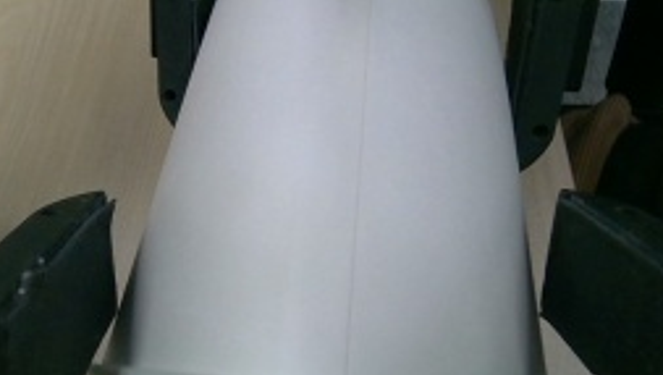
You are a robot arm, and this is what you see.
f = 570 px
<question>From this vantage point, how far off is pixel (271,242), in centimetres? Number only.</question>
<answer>8.0</answer>
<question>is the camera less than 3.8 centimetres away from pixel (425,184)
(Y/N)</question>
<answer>N</answer>
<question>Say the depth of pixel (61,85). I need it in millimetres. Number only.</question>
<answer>229</answer>
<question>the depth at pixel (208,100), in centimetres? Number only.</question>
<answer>9.9</answer>
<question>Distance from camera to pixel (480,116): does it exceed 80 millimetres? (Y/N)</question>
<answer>Y</answer>
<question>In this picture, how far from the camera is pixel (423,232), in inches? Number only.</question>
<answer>3.3</answer>
